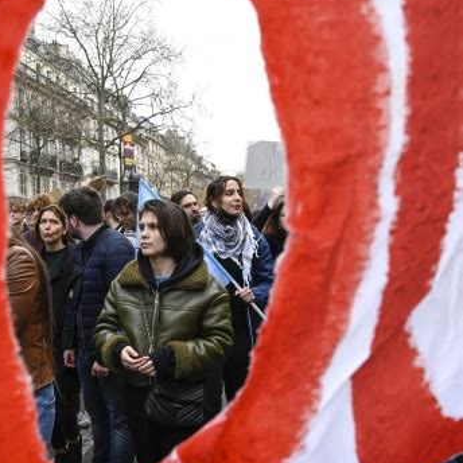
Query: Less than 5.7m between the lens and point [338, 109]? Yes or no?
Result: Yes.
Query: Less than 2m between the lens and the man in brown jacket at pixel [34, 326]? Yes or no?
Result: No.
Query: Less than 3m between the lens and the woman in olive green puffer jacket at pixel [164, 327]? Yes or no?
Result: No.
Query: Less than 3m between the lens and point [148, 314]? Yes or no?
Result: No.
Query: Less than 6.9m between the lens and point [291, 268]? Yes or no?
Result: Yes.
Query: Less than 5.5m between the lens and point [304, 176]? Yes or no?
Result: Yes.
